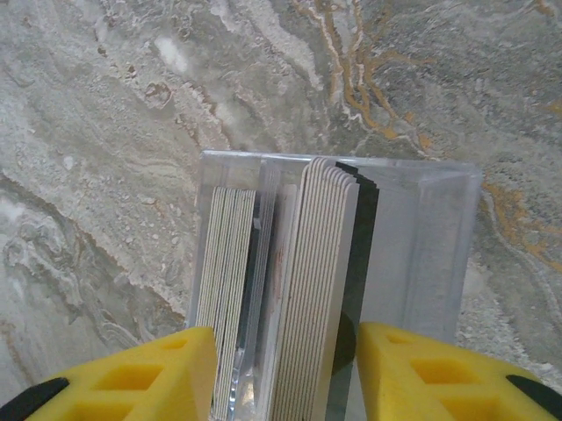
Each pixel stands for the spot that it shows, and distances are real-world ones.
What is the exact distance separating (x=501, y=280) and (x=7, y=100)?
0.367 m

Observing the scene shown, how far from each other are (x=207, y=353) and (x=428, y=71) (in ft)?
0.456

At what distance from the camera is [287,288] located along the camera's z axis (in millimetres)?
88

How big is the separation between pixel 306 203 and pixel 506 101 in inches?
4.07

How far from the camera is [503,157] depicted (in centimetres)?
13.4

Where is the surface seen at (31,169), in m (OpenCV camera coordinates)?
(-0.198, -0.032, 0.267)

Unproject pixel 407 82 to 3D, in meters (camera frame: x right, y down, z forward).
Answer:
(0.055, -0.056, 0.149)

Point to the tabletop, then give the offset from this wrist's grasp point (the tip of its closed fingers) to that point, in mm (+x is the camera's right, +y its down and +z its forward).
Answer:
[115,97], offset (-112, -111, 134)

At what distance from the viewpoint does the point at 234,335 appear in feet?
0.372

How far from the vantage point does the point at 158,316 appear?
209mm

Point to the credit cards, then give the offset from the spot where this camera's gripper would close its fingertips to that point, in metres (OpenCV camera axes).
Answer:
(320, 264), offset (0.009, -0.022, -0.007)

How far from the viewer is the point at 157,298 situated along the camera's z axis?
210 mm

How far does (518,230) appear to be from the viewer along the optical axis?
131 mm

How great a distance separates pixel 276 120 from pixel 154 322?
14.2 centimetres

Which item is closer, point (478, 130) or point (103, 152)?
point (478, 130)

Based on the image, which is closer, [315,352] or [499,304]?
[315,352]

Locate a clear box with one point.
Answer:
(439,254)

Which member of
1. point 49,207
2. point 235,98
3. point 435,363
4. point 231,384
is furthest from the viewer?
point 49,207

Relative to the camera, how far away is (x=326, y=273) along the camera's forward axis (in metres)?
0.086

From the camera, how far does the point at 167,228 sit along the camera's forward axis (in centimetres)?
20.7
